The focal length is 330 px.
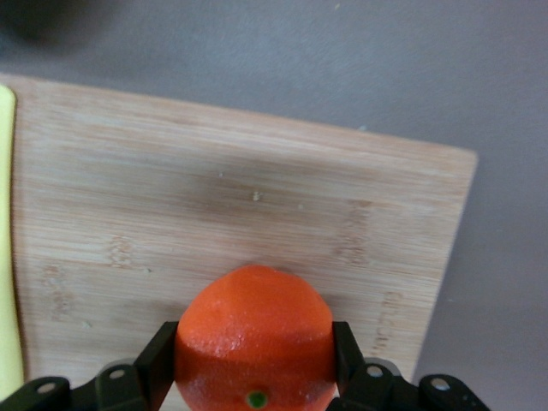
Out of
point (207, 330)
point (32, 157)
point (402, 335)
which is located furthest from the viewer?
point (402, 335)

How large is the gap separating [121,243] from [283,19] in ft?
0.470

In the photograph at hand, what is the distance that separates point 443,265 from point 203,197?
13.9 centimetres

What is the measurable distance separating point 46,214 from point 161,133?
0.074 meters

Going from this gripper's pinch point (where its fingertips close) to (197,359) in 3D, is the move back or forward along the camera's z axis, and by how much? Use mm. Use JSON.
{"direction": "back", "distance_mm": 37}

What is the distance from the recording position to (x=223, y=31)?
0.166 meters

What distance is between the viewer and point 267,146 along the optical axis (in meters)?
0.167

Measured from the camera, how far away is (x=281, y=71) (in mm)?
171

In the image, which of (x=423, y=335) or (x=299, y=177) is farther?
(x=423, y=335)

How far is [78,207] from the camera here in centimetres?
17.0

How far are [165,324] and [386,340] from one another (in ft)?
0.418

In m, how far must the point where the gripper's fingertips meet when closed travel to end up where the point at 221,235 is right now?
0.054

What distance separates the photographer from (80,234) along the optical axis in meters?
0.174

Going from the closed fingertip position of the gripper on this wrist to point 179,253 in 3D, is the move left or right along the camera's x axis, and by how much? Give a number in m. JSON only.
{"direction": "left", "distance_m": 0.042}

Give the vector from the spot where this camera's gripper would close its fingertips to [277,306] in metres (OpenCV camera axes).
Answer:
(0.011, -0.023, -0.031)

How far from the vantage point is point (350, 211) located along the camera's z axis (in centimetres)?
17.7

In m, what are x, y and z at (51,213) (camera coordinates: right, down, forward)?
(-0.116, 0.002, 0.170)

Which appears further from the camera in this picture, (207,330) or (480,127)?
(480,127)

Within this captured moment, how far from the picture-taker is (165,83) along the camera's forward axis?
17.0 centimetres

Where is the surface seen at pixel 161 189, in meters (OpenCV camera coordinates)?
(-0.059, -0.010, 0.170)

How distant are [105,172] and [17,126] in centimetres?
4.5

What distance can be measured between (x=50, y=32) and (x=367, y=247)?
196 mm

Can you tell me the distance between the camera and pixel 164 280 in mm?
182

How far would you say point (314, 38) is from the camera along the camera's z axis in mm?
168

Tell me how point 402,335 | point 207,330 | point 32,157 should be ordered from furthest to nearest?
1. point 402,335
2. point 32,157
3. point 207,330

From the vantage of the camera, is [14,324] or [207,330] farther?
[14,324]

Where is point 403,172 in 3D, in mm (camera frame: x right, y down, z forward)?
(66, -19, 172)
